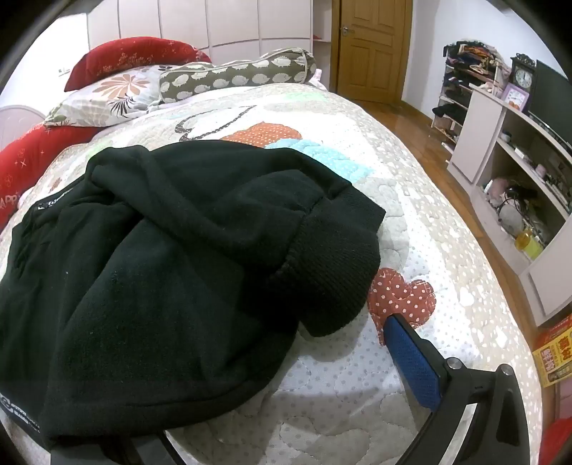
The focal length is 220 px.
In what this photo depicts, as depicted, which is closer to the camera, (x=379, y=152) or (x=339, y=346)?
(x=339, y=346)

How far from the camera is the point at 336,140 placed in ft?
0.647

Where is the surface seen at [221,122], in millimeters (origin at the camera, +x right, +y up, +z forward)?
(-89, 178, 252)

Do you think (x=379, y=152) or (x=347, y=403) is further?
(x=379, y=152)

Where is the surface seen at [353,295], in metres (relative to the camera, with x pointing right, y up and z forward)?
(0.024, -0.015, 0.076)

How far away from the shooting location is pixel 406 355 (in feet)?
0.259

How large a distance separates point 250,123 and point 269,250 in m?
0.235

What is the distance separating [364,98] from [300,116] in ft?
8.888

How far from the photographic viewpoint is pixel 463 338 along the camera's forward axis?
9.0cm

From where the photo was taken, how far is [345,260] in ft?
0.255

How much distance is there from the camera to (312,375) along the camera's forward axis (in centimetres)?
8.6

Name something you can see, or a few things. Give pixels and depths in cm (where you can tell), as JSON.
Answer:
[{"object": "quilted bed cover", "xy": [447, 250], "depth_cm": 12.7}, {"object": "ribbed cuff", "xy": [333, 279], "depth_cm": 7.4}, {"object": "door", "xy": [372, 47]}, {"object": "hedgehog-print bolster", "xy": [236, 75], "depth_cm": 39.8}, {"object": "black pants", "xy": [172, 258]}, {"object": "wooden floor", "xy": [422, 143], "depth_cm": 146.4}]

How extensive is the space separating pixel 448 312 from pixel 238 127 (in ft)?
0.918

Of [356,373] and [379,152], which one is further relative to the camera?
[379,152]

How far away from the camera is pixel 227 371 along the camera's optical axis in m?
0.071

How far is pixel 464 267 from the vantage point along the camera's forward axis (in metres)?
0.121

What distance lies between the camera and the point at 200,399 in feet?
0.201
